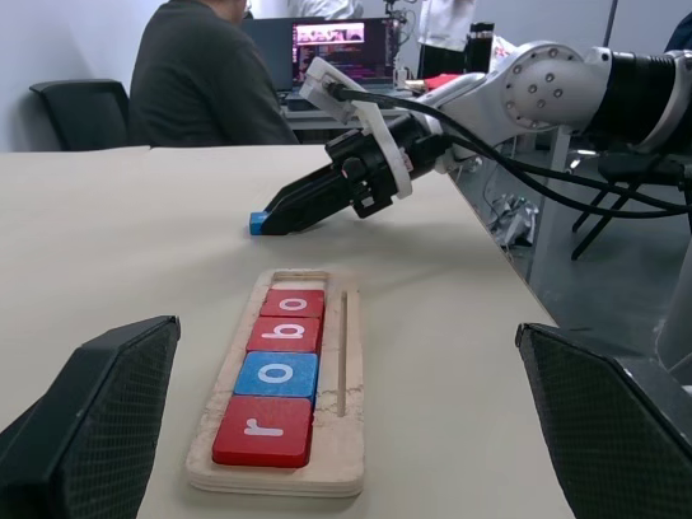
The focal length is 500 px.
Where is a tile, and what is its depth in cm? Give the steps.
Location: (263, 430)
Opposite edges: (218, 429), (310, 433)
Apparent size = sqrt((310 - 218)**2 + (433 - 429)**2) = 92 px
Physical size ~ 3.1 cm
Depth = focal length * physical size / apparent size = 500 * 3.1 / 92 = 16.8 cm
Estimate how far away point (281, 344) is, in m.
0.220
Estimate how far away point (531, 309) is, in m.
0.266
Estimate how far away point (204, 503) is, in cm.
16.1
